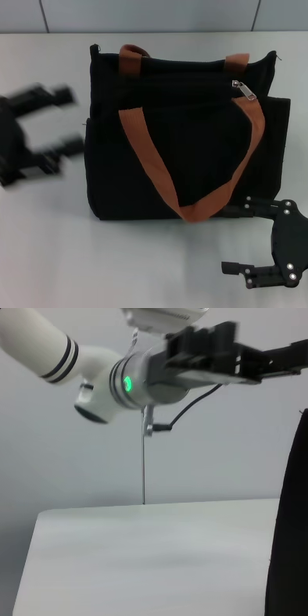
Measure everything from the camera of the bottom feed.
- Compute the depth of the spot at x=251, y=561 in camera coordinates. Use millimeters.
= 619
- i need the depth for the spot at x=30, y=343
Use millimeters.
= 506
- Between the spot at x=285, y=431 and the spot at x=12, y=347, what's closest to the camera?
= spot at x=12, y=347
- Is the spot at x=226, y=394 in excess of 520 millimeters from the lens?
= Yes.
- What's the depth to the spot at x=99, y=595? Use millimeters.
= 515
